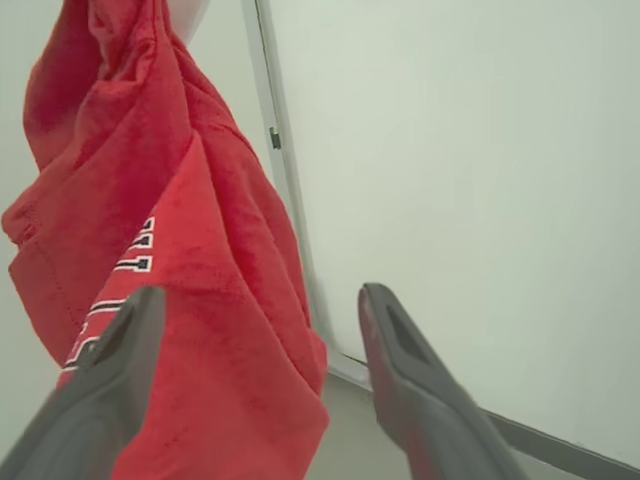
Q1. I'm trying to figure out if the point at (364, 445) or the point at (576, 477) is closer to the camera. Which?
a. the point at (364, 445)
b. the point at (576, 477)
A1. b. the point at (576, 477)

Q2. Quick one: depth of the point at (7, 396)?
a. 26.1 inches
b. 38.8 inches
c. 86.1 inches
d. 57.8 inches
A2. a. 26.1 inches

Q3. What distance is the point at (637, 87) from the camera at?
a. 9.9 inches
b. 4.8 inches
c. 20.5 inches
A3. c. 20.5 inches

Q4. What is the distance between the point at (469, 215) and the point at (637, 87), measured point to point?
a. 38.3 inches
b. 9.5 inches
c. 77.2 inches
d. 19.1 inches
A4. b. 9.5 inches

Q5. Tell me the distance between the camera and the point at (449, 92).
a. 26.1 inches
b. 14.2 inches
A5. a. 26.1 inches

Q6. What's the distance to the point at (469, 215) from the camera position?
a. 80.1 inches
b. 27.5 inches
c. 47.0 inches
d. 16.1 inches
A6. b. 27.5 inches

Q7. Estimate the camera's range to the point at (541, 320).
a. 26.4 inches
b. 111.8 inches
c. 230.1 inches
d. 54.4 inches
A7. a. 26.4 inches

